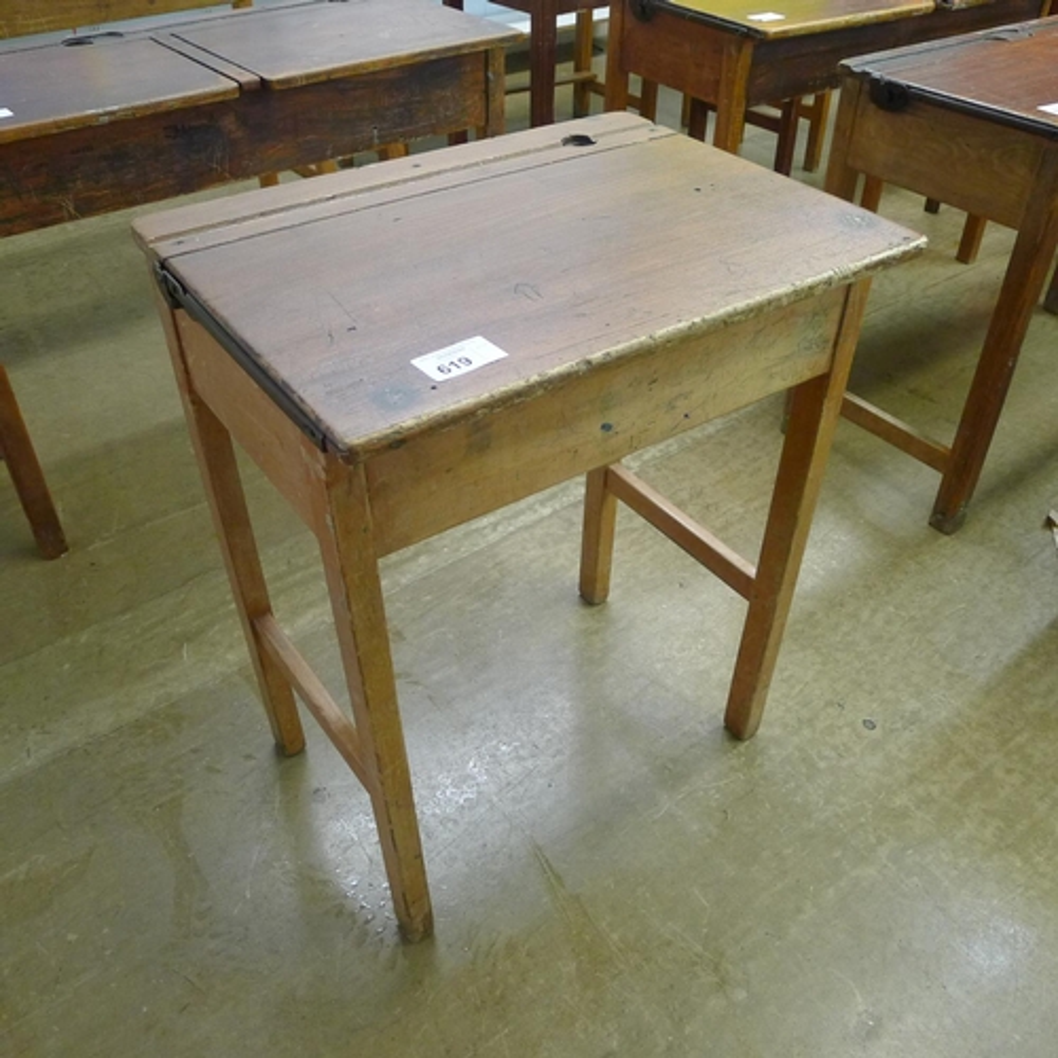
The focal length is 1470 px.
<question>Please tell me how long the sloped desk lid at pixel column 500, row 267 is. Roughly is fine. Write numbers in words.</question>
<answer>Sixty-four centimetres.</answer>
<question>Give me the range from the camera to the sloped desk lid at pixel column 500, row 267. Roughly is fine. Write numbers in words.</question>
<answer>One hundred twenty-seven centimetres.</answer>
